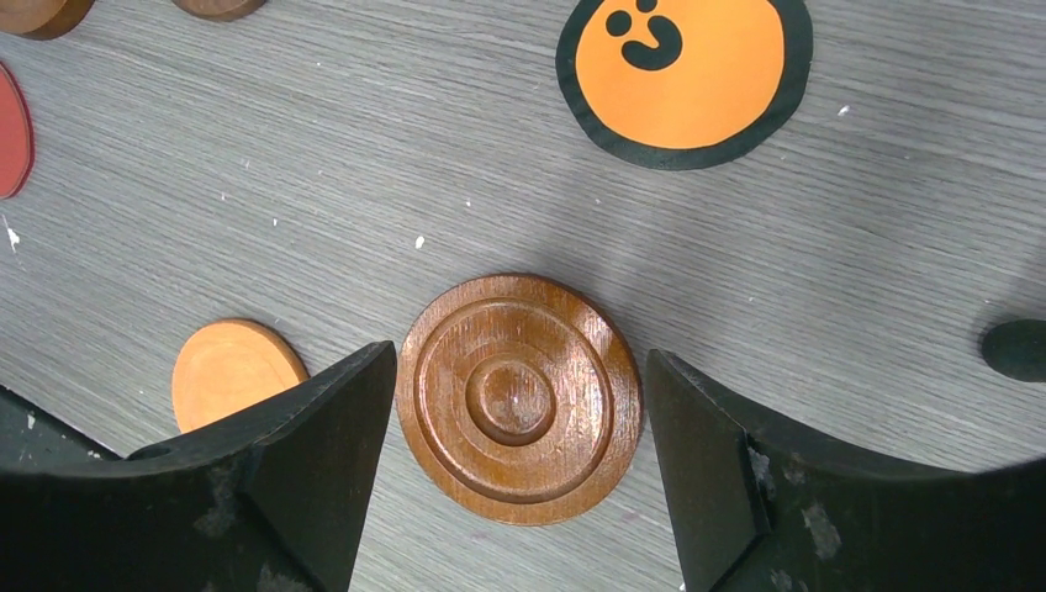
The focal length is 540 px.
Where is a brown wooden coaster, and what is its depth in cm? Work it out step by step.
Location: (517, 381)
Edges: (518, 275), (518, 523)
Size in the image = 523 − 275 = 248 px
True size ≈ 10.8 cm
Depth = focal length × true size ÷ size in the image = 540 × 10.8 ÷ 248 = 23.5 cm
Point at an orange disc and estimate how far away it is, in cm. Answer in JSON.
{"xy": [237, 366], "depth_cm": 27.3}
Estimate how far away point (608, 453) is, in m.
0.215
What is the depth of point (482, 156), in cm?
22.7
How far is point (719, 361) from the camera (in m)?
0.209
